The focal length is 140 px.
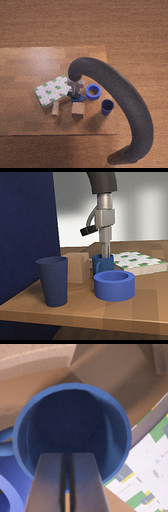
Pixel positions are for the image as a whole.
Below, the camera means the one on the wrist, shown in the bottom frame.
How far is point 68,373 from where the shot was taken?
0.445 ft

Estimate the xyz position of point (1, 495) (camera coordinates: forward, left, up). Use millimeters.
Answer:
(168, 120, -100)

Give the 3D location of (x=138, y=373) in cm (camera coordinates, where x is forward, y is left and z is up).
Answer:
(14.4, -6.3, 6.1)

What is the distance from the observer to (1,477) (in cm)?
10.9

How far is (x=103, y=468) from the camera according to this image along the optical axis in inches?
3.85

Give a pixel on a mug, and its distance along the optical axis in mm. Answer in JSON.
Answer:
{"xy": [68, 429], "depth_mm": 150}

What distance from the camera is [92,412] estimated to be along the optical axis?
0.484ft

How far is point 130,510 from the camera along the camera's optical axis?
0.22m

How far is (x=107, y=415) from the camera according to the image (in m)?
0.12

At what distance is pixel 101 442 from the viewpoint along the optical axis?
0.408 ft

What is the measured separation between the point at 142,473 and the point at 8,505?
0.17 meters

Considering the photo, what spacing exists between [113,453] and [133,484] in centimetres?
8.4

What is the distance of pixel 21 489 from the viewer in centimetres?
12.5
